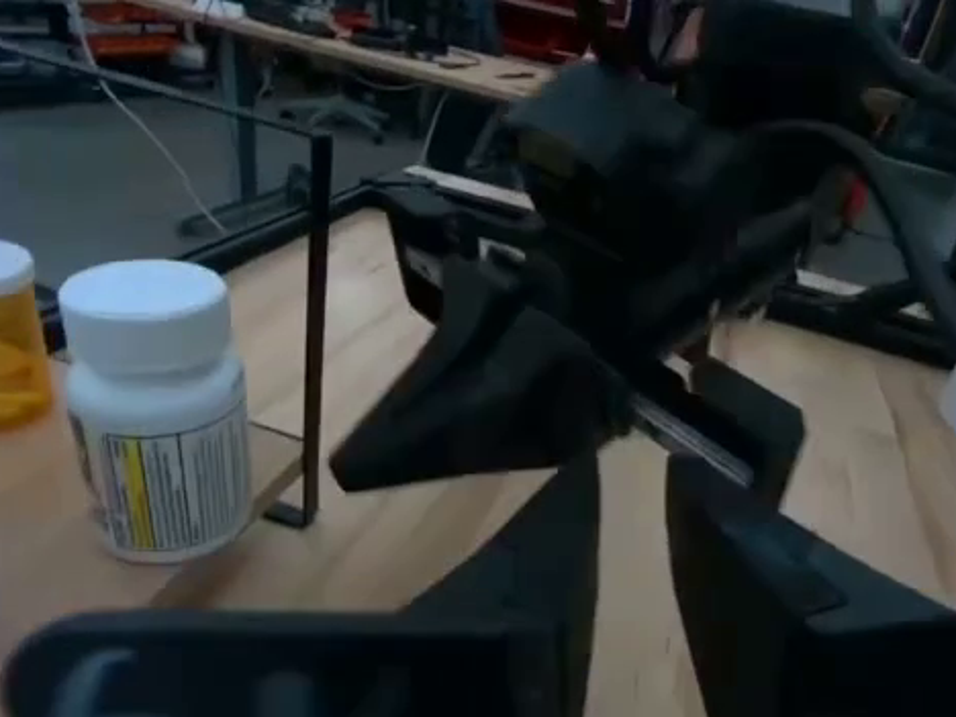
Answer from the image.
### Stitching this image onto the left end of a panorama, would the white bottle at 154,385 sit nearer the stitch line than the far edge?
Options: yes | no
no

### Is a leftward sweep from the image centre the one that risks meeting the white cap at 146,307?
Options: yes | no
yes

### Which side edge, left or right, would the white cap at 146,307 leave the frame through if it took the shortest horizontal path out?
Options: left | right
left

